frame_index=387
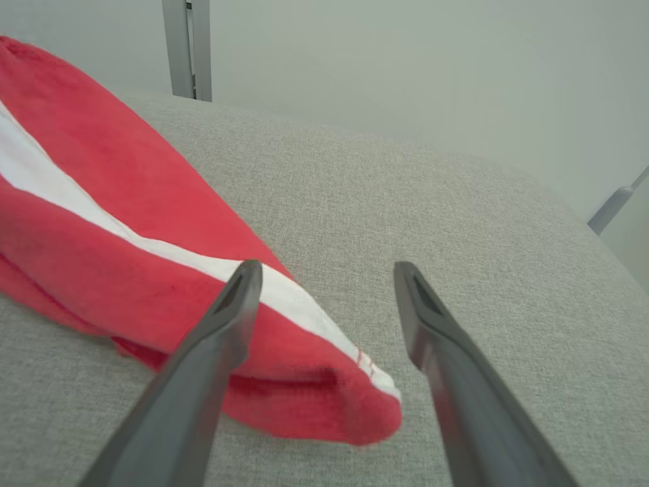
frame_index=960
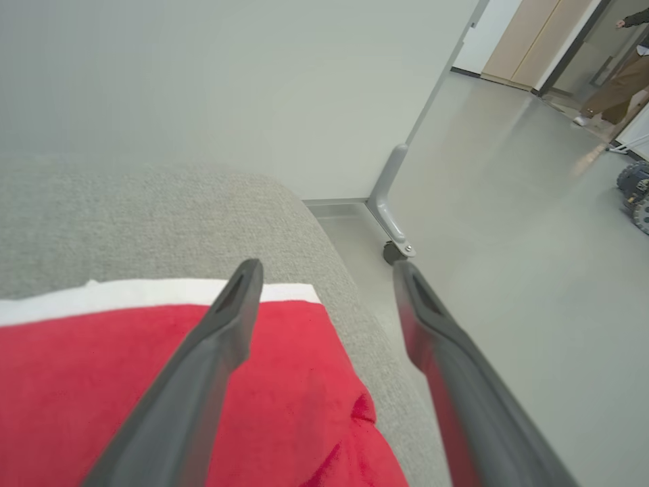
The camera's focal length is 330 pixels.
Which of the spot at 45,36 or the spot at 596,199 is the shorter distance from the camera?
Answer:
spot at 45,36
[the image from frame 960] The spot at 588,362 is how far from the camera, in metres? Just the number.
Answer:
0.896
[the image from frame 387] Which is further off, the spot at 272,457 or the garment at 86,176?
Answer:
garment at 86,176
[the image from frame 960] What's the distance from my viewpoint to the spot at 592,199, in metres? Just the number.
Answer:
1.760
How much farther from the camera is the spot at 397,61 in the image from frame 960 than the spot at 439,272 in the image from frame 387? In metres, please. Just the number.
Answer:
0.395
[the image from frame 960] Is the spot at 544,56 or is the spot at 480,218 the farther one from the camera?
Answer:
spot at 544,56
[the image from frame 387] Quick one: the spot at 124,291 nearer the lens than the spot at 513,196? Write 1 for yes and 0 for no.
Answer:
1
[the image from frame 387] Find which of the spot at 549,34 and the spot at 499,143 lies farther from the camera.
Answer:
spot at 499,143
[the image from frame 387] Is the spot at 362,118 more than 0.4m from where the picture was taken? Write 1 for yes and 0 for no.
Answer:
1
